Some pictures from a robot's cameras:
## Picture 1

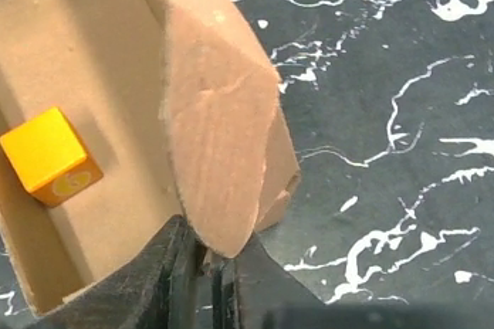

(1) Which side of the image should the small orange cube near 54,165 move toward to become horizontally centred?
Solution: Right.
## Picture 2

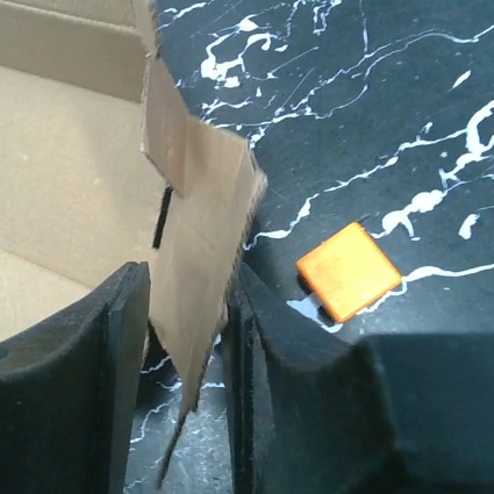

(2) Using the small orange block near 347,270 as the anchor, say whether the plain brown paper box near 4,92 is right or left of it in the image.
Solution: Left.
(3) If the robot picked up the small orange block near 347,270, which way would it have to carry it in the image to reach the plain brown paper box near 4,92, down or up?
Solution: Up.
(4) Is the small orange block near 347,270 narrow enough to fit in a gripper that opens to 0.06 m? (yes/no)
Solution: Yes.
